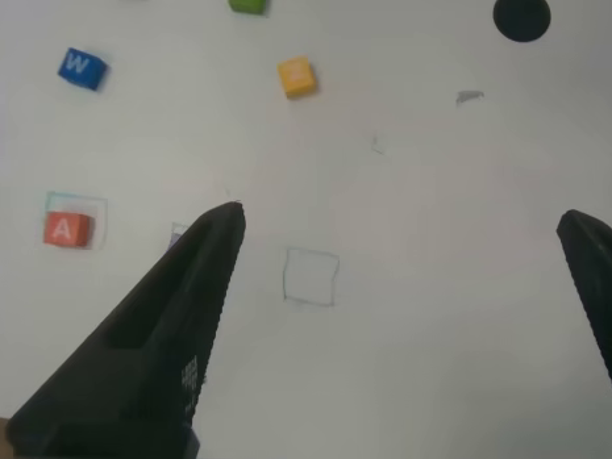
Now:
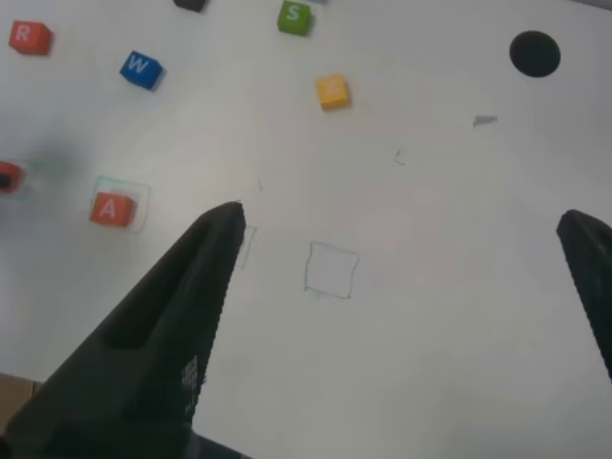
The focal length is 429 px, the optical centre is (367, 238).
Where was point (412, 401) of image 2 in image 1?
[407, 409]
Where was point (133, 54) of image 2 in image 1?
[71, 52]
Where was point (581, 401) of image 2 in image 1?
[586, 396]
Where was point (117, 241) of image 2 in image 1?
[76, 263]
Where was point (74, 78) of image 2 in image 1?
[8, 83]
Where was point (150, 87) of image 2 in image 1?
[95, 88]
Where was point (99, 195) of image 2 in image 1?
[50, 214]
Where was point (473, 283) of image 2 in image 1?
[465, 279]
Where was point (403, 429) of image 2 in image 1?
[399, 439]
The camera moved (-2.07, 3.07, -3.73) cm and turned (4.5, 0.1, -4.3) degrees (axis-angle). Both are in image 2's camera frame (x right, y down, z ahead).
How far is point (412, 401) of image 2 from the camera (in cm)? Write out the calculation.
Same point in image 1: (407, 409)
Lens distortion: small
Without the rotation = (407, 409) rotated by (-4.5, -0.1, 4.3) degrees = (393, 452)
Shift in y = 452 - 401 = 51 px
Pixels from centre = 452 - 238 = 214 px
Depth = (focal length * move down - pixels from centre * move ahead) / shift = (429 * 3.07 - 214 * (-3.73)) / 51 = (1317.03 - (-798.22)) / 51 = 2115.25 / 51 = 41.5 cm
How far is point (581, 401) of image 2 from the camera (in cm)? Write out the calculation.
Same point in image 1: (586, 396)
Lens distortion: small
Without the rotation = (586, 396) rotated by (-4.5, -0.1, 4.3) degrees = (578, 452)
Shift in y = 452 - 401 = 51 px
Pixels from centre = 452 - 238 = 214 px
Depth = (focal length * move down - pixels from centre * move ahead) / shift = (429 * 3.07 - 214 * (-3.73)) / 51 = (1317.03 - (-798.22)) / 51 = 2115.25 / 51 = 41.5 cm
